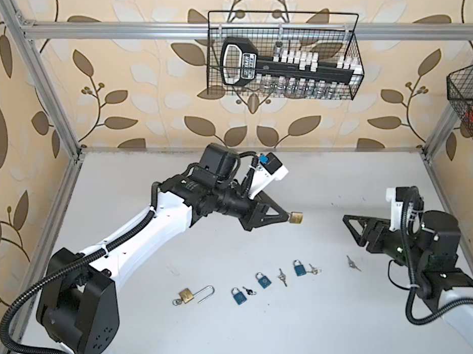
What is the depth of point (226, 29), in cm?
92.3
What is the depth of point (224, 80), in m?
0.911
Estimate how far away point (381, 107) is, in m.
1.134
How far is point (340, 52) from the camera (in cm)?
97.7
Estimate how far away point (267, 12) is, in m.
0.919
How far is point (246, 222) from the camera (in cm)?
70.8
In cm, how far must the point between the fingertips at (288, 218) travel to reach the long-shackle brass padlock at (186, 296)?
33.3
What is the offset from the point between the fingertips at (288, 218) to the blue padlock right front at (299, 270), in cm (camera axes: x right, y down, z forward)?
5.7, 14.7, 18.6
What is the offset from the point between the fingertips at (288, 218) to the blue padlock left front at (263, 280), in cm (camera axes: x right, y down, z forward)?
-3.6, 16.9, 16.6
